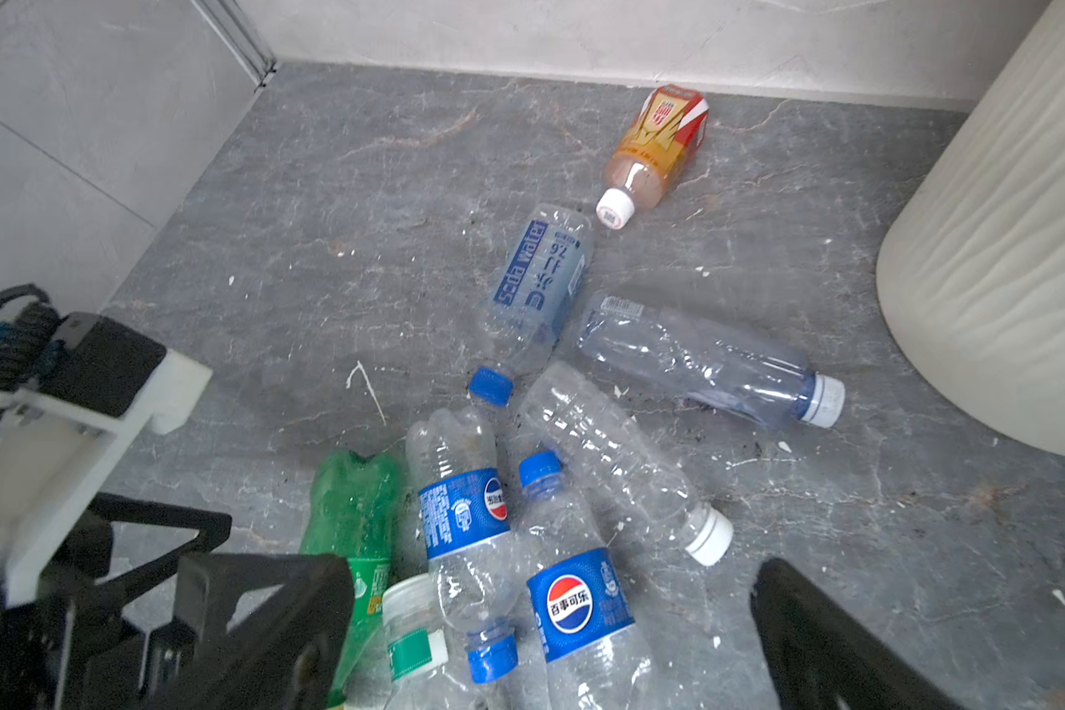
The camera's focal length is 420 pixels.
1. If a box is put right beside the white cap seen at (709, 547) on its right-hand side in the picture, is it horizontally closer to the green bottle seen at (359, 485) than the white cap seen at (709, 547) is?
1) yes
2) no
2)
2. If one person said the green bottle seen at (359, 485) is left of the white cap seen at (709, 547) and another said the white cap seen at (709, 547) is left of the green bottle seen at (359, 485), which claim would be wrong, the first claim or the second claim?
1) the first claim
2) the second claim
2)
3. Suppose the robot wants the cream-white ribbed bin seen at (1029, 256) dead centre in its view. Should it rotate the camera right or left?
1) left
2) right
2)
